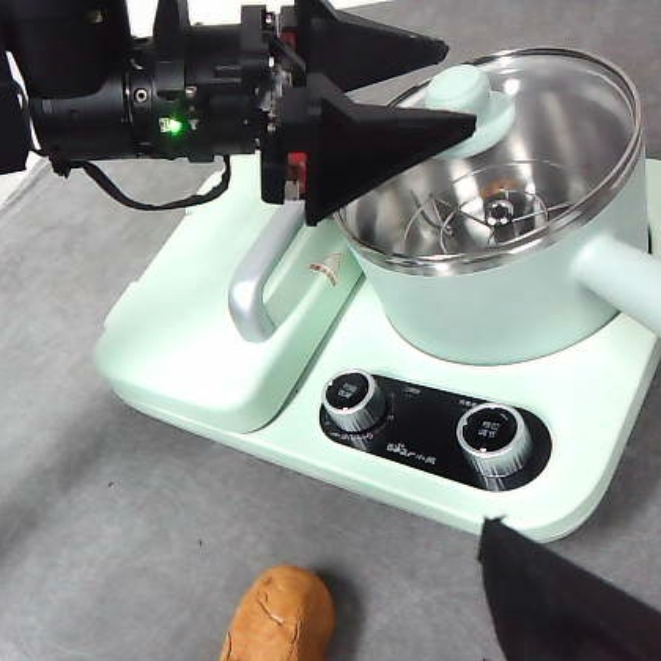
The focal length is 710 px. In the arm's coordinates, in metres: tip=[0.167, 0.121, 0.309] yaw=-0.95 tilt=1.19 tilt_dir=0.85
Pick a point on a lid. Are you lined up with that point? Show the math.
Lid: pixel (490, 142)
Where the gripper would land if it went straight down: below the picture
Offset right in the picture ≈ 0.076 m
Offset up in the picture ≈ 0.258 m
Picture right, in the arm's axes = (cos(yaw), sin(yaw)) = (cos(-0.95), sin(-0.95)) = (0.582, -0.813)
Picture up, in the arm's axes = (-sin(yaw), cos(yaw)) = (0.813, 0.582)
Move = offset right * picture right + offset up * picture up = 0.076 * (0.582, -0.813) + 0.258 * (0.813, 0.582) = (0.254, 0.088) m
New position = tip + move = (0.167, 0.121) + (0.254, 0.088) = (0.421, 0.209) m
Length of the move = sqrt(0.254^2 + 0.088^2) = 0.269 m
Lined up (within 0.02 m)? 0.269 >= 0.02, so no
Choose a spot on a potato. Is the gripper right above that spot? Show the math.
Potato: pixel (271, 650)
Where the gripper would land if it went straight down: below the picture
Offset right in the picture ≈ -0.109 m
Offset up in the picture ≈ 0.089 m
Picture right, in the arm's axes = (cos(yaw), sin(yaw)) = (cos(-0.95), sin(-0.95)) = (0.582, -0.813)
Picture up, in the arm's axes = (-sin(yaw), cos(yaw)) = (0.813, 0.582)
Move = offset right * picture right + offset up * picture up = -0.109 * (0.582, -0.813) + 0.089 * (0.813, 0.582) = (0.009, 0.140) m
New position = tip + move = (0.167, 0.121) + (0.009, 0.140) = (0.176, 0.261) m
Length of the move = sqrt(0.009^2 + 0.140^2) = 0.140 m
Lined up (within 0.02 m)? 0.140 >= 0.02, so no
